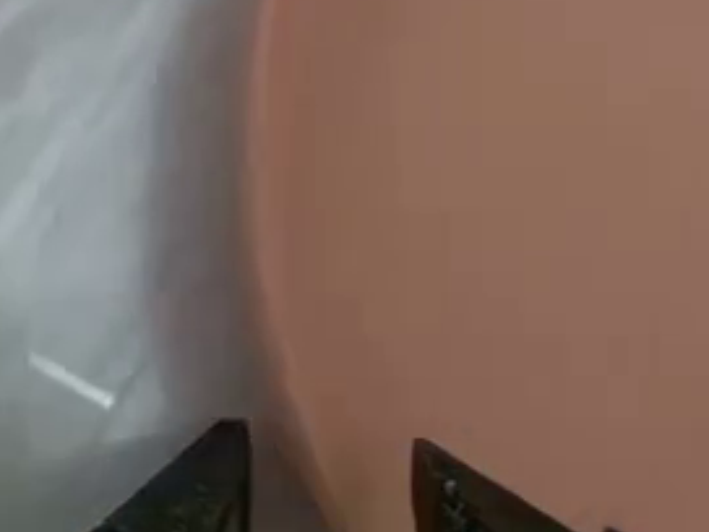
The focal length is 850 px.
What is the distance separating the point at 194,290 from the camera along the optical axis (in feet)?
0.370

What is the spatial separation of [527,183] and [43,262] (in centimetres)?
7.9

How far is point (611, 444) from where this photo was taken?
0.463 feet

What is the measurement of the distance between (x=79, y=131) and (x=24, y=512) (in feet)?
0.163

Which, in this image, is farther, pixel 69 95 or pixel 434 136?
pixel 434 136

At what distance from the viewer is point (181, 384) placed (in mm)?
110

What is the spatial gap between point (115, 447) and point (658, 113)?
11.2 cm

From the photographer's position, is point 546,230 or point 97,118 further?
point 546,230

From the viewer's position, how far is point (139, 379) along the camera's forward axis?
107 millimetres

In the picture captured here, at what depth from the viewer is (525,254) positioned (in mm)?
140

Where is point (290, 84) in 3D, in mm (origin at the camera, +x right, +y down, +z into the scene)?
(-10, -26, 124)

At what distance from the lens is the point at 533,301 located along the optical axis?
0.140 m

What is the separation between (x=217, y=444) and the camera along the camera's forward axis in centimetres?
9.5

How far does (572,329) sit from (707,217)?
1.50 inches

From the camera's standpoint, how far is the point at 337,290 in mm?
122

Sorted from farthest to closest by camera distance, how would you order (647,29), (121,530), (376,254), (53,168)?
1. (647,29)
2. (376,254)
3. (53,168)
4. (121,530)

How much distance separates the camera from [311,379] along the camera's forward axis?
0.386ft

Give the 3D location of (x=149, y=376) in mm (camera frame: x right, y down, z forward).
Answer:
(-27, 15, 108)

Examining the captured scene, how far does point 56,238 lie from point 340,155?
0.144 feet

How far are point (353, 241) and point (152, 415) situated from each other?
0.128 feet

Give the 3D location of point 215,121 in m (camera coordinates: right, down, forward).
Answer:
(-0.020, -0.021, 0.119)

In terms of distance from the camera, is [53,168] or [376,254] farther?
[376,254]

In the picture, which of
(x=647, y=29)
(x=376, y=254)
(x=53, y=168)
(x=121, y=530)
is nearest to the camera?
(x=121, y=530)
